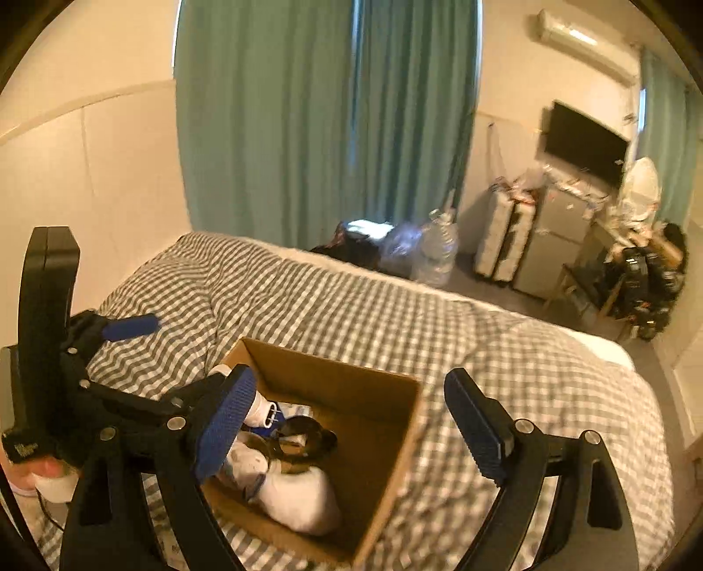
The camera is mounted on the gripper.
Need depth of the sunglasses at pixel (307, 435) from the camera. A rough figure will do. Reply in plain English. The sunglasses at pixel (307, 435) appears at a camera distance of 0.3 m.
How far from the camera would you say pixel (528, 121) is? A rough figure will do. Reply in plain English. The range from the camera to pixel (528, 121) is 1.3 m.
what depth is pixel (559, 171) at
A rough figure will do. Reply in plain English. From the viewpoint of this photo, pixel (559, 171) is 1.4 m away.
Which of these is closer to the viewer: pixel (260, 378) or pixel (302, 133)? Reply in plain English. Of pixel (260, 378) and pixel (302, 133), the shallower in depth is pixel (260, 378).
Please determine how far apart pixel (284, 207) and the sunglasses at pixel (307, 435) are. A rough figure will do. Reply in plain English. A string stretched from pixel (284, 207) to the sunglasses at pixel (307, 435) would measure 1.4 m.
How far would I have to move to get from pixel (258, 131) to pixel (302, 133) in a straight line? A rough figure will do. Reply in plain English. Pixel (258, 131) and pixel (302, 133) are 0.3 m apart.
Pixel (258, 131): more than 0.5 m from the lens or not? yep
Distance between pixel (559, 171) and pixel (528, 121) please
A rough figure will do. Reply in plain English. The real-world distance between pixel (559, 171) and pixel (528, 121) is approximately 0.4 m.
